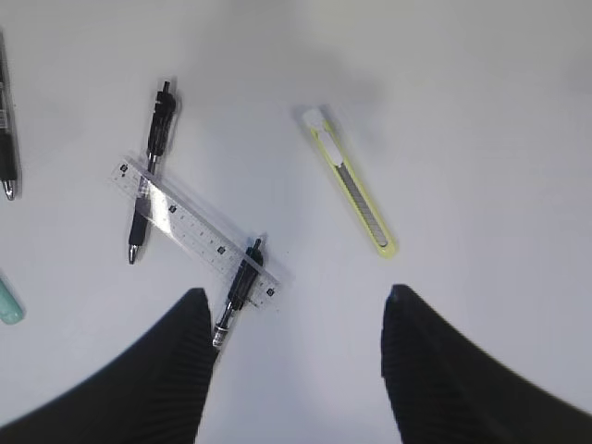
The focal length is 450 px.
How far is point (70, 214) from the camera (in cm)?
37.2
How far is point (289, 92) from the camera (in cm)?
35.3
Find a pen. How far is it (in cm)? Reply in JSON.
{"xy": [165, 105], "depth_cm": 35.3}
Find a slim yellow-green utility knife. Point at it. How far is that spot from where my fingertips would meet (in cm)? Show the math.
Where the fingertips would meet: pixel (293, 300), depth ≈ 12.1 cm
Slim yellow-green utility knife: pixel (319, 127), depth ≈ 34.1 cm
Ahead = object depth − fingertip depth = 34.1 − 12.1 = 22.0 cm
Right of the fingertips ≈ 1.8 cm
Down from the fingertips ≈ -8.4 cm
Straight-line distance = √(ahead² + right² + down²) = √(22.0² + 1.8² + (-8.4)²) = 23.6 cm
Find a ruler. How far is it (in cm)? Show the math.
Location: (173, 215)
Opposite edges: (116, 167), (275, 295)
Span in pixels = √((275 − 116)² + (295 − 167)²) = 204 px
True span ≈ 15.9 cm
Distance = focal length × true span ÷ span in pixels = 450 × 15.9 ÷ 204 = 35.1 cm
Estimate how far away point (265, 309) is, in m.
0.360
